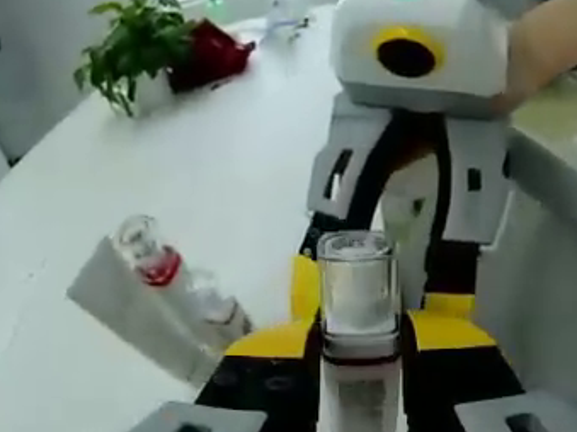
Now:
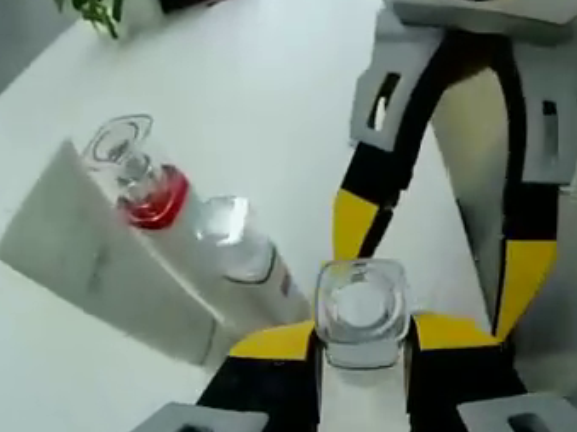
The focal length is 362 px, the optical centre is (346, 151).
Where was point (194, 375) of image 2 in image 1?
[183, 387]
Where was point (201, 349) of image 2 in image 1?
[189, 367]
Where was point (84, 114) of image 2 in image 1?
[104, 186]
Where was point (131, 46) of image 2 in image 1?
[144, 125]
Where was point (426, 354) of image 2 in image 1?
on the gripper
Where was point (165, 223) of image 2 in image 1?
[166, 283]
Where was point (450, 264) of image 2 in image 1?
hidden
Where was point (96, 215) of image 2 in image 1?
[123, 275]
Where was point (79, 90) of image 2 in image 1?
[98, 163]
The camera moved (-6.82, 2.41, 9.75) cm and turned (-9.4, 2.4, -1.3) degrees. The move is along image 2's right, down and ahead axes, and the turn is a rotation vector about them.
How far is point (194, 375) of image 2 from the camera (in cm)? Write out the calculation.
Match in image 1: (183, 387)
Lens distortion: too large to triangulate
Depth ≈ 21.4 cm
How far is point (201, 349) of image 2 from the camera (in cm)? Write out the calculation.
Match in image 1: (189, 367)
Lens distortion: too large to triangulate
Depth ≈ 19.2 cm
